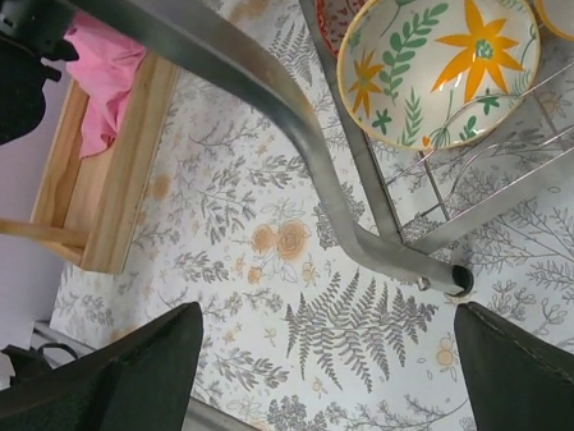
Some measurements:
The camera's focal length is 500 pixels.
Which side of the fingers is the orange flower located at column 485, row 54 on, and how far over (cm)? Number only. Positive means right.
+10.2
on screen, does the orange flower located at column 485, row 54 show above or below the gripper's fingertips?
above
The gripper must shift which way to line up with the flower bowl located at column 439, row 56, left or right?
right
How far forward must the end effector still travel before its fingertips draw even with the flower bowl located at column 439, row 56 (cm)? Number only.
23.3
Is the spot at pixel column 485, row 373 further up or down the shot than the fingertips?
down
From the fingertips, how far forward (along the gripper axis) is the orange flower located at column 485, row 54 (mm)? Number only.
226
